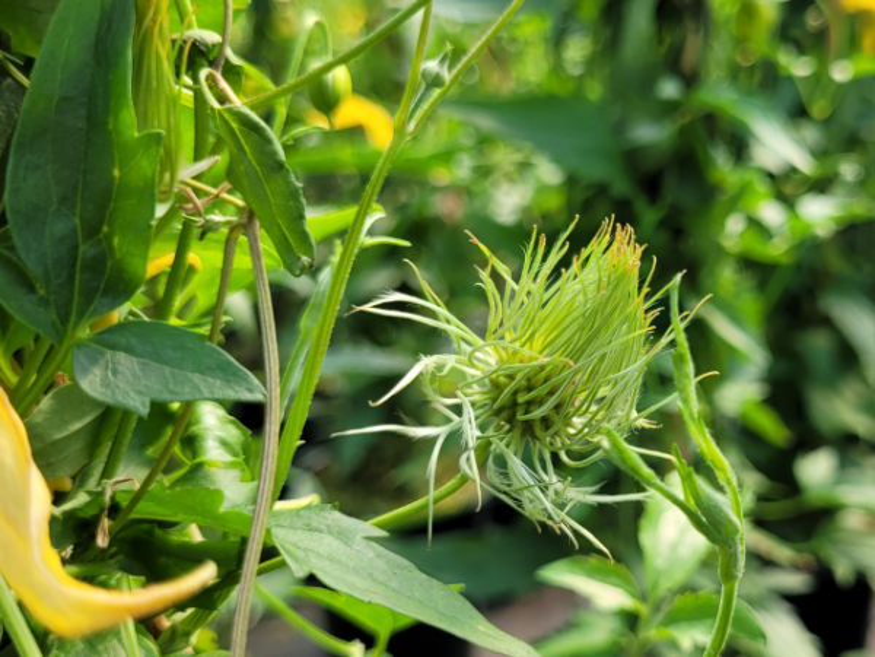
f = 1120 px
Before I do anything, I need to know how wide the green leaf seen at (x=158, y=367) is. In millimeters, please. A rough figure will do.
13 mm

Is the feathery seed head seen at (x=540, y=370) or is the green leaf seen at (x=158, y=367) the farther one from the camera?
The feathery seed head

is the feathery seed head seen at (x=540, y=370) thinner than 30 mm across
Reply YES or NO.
NO

